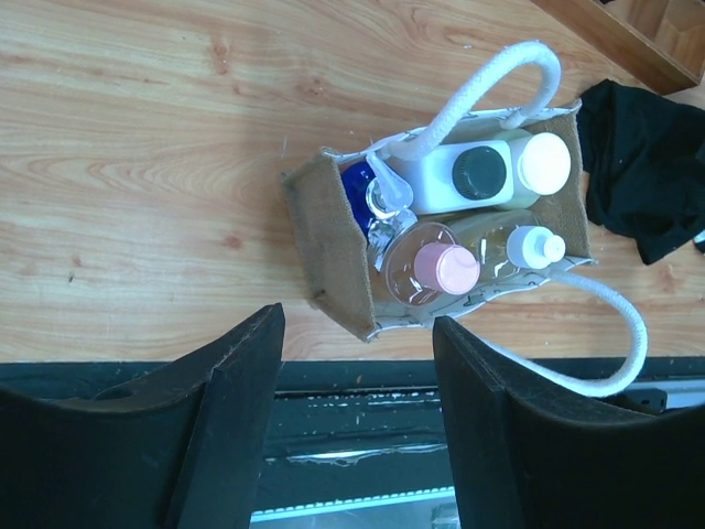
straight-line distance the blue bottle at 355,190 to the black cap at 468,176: 3 in
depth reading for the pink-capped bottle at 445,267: 10 in
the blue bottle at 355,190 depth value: 12 in
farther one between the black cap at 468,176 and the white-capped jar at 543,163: The white-capped jar
